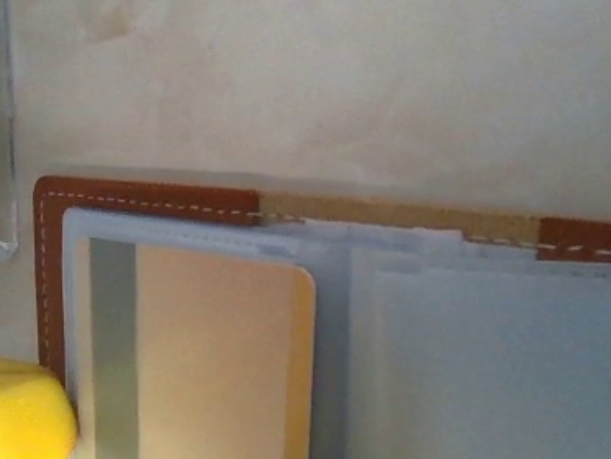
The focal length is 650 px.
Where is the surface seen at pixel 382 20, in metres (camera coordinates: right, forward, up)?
(0.010, 0.087, 0.027)

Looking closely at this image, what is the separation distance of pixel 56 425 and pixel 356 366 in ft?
0.206

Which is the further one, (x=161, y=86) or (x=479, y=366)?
(x=161, y=86)

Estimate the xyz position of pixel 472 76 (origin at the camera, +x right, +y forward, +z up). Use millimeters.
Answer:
(20, 81, 18)

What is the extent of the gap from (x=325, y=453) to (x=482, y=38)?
6.0cm

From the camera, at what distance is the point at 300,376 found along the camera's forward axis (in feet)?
0.309

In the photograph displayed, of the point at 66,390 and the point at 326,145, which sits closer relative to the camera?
the point at 326,145

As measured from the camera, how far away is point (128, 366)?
11.4 cm

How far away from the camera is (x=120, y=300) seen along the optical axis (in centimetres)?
11.4

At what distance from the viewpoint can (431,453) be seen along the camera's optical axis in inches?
3.30

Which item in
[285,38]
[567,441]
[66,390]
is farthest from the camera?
[66,390]

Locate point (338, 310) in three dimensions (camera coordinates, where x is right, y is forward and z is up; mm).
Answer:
(5, 92, -12)

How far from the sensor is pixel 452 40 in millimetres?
82

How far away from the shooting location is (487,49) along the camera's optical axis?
3.14 inches

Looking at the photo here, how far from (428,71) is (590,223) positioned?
28 mm

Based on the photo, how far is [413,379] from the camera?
0.086 meters

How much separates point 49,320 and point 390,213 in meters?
0.077

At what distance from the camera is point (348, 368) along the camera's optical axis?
9.1 centimetres

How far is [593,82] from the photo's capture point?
2.90 inches

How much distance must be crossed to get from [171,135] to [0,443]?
6.0cm

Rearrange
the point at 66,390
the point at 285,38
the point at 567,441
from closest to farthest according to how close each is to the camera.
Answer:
the point at 567,441 → the point at 285,38 → the point at 66,390

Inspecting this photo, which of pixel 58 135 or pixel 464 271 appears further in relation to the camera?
pixel 58 135

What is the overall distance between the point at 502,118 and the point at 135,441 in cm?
8.4
